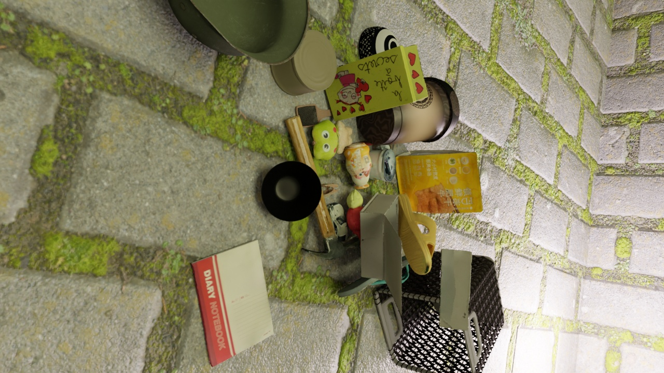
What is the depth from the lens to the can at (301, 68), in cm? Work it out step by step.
Edges: (280, 89), (330, 42)
Real span across the view ≈ 14.5 cm
Apparent span = √((330 − 280)² + (89 − 42)²) = 69 px
Focal length ≈ 480 px
Depth = focal length × real span / apparent span = 480 × 14.5 / 69 = 100.9 cm
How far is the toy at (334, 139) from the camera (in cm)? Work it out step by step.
Edges: (328, 119), (328, 160)
Real span across the view ≈ 9.4 cm
Apparent span = 160 − 119 = 41 px
Depth = focal length × real span / apparent span = 480 × 9.4 / 41 = 110.0 cm
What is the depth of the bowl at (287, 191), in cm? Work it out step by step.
Edges: (260, 192), (322, 192)
Real span across the view ≈ 12.7 cm
Apparent span = 322 − 260 = 62 px
Depth = focal length × real span / apparent span = 480 × 12.7 / 62 = 98.3 cm
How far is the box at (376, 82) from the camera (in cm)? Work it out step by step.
Edges: (325, 94), (422, 69)
Real span across the view ≈ 21.9 cm
Apparent span = √((422 − 325)² + (94 − 69)²) = 100 px
Depth = focal length × real span / apparent span = 480 × 21.9 / 100 = 105.1 cm
